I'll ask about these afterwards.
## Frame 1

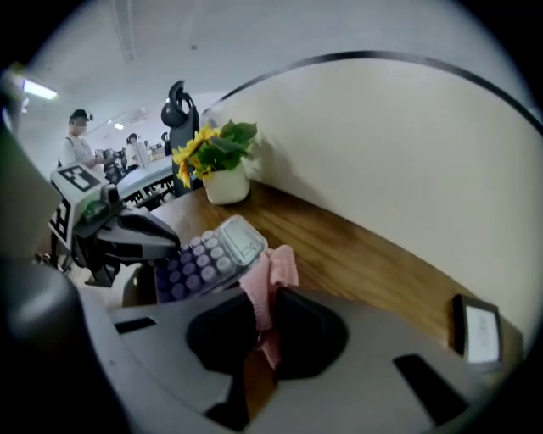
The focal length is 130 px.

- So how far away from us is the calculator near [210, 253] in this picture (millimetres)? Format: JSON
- {"answer_mm": 150}
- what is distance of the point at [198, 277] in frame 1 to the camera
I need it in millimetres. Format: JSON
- {"answer_mm": 124}
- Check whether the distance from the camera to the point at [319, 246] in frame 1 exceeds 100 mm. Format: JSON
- {"answer": true}
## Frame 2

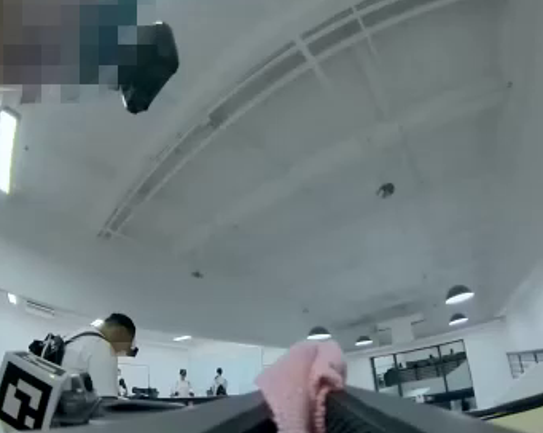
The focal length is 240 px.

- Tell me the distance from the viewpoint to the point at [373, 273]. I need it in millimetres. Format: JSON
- {"answer_mm": 4577}
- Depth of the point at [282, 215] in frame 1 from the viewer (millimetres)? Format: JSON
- {"answer_mm": 246}
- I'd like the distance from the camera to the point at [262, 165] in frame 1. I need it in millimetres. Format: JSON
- {"answer_mm": 338}
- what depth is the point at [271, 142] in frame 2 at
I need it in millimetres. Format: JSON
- {"answer_mm": 2708}
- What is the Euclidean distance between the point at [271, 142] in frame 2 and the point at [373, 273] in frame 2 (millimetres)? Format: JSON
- {"answer_mm": 3438}
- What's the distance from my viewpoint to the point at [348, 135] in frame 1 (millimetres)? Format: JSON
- {"answer_mm": 157}
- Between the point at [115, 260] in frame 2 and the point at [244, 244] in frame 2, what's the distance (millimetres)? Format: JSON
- {"answer_mm": 2133}
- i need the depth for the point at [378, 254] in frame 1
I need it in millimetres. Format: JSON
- {"answer_mm": 157}
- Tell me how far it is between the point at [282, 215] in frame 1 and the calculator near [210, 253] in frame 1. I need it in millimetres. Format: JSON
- {"answer_mm": 145}
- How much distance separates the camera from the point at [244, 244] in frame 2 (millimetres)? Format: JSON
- {"answer_mm": 4091}
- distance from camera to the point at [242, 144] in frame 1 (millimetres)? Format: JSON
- {"answer_mm": 239}
